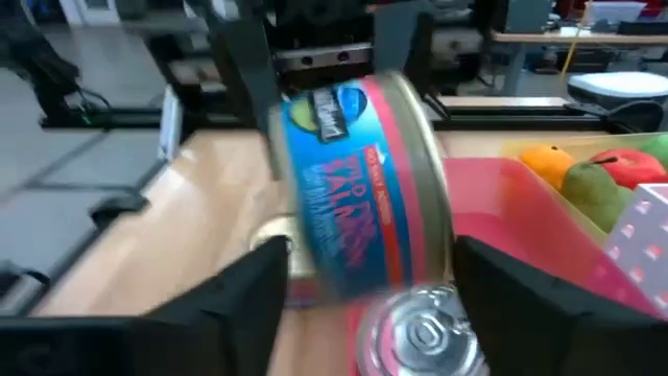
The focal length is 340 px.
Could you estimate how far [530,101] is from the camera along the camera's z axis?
68.4 cm

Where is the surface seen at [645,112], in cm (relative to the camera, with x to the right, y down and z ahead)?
(53.4, -13.2, 57.3)

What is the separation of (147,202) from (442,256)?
15.83 inches

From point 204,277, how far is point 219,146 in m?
0.28

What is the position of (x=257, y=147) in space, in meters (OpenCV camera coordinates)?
(-0.126, -0.066, 0.539)

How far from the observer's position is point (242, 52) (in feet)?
0.52

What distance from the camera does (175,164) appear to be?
0.49m

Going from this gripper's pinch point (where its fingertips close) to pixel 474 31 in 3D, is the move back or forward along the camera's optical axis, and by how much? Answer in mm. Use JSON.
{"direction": "forward", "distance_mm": 51}

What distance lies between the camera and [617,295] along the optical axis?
24.1 cm

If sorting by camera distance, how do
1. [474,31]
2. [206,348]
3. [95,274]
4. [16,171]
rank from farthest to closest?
[16,171] > [95,274] > [474,31] > [206,348]

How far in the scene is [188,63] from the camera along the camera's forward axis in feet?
0.56

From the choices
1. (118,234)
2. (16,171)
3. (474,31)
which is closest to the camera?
(474,31)

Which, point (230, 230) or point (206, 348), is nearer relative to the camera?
point (206, 348)

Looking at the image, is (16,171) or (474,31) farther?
(16,171)

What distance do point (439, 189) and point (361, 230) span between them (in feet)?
0.08

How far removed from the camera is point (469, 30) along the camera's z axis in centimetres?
16.0

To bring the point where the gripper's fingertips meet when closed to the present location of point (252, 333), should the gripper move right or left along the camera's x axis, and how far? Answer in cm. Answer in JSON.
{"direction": "left", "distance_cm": 2.9}

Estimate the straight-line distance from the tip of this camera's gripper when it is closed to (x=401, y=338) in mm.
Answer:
132

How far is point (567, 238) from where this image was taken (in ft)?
0.98

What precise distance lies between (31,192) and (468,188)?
2431 millimetres

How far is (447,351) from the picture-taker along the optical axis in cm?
19.7

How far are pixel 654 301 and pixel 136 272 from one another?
40.9 centimetres

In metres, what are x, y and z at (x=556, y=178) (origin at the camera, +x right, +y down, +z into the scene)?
(0.242, -0.012, 0.364)

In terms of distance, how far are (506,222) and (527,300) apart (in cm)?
34.9

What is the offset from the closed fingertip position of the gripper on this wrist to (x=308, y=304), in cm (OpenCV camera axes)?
(-3.4, 8.0, 17.7)

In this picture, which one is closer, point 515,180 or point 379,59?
point 379,59

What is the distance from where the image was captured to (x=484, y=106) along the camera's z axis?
2.157ft
